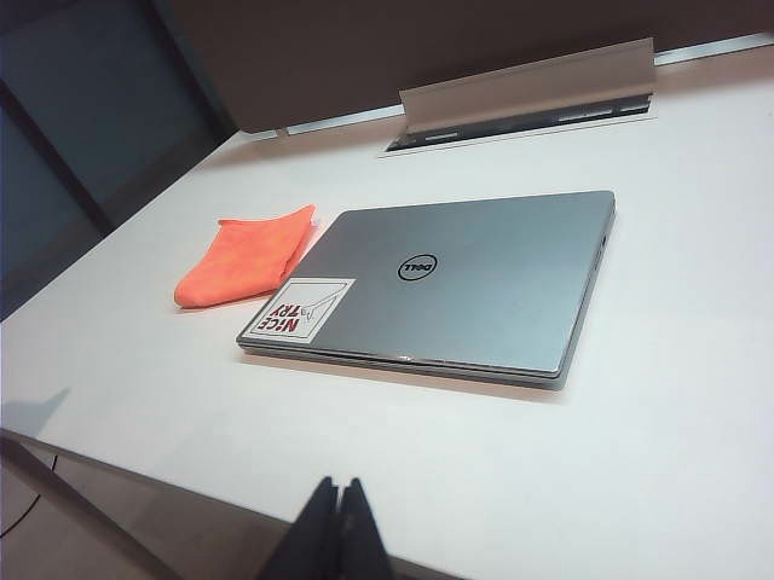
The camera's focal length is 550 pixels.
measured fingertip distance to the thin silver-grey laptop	39.5 cm
